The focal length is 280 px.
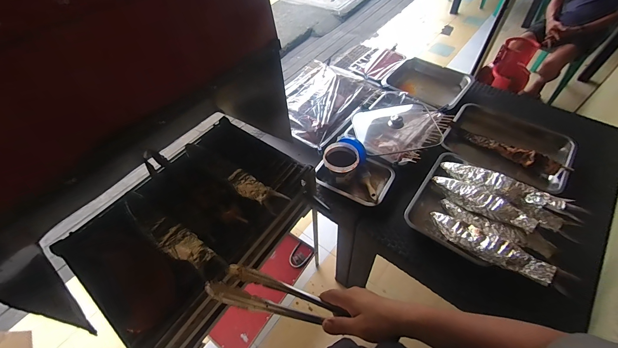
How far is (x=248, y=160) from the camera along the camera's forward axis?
812 millimetres

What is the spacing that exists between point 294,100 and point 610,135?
1.390m

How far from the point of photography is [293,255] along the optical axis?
1.397 meters

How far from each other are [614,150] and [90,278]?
2.001m

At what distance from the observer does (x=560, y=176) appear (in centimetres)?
97.0

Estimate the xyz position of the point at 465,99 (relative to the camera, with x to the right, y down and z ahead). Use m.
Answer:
(0.672, -0.321, 1.189)

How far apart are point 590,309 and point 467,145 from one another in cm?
61.8

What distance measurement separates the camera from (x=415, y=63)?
135.4cm

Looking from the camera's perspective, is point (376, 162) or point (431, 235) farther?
point (376, 162)

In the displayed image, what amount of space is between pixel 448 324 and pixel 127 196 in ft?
2.560

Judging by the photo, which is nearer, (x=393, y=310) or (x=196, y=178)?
(x=393, y=310)

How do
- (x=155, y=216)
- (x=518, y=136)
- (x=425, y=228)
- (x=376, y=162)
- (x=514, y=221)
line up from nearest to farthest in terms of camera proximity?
(x=155, y=216)
(x=514, y=221)
(x=425, y=228)
(x=376, y=162)
(x=518, y=136)

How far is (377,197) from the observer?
911mm

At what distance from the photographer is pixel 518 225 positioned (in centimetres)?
78.3

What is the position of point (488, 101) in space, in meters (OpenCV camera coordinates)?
(0.825, -0.330, 1.267)

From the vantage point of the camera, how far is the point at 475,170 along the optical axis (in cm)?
91.9

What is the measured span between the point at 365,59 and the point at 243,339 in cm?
142.6

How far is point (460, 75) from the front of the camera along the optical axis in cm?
128.9

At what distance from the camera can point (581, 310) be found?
2.169ft

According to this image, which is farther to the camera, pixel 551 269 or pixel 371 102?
pixel 371 102

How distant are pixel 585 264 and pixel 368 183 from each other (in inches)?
24.16

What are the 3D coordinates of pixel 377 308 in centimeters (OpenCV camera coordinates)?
(11.3, 21.9, 45.2)

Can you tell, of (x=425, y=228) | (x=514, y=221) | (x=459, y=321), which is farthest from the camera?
(x=425, y=228)
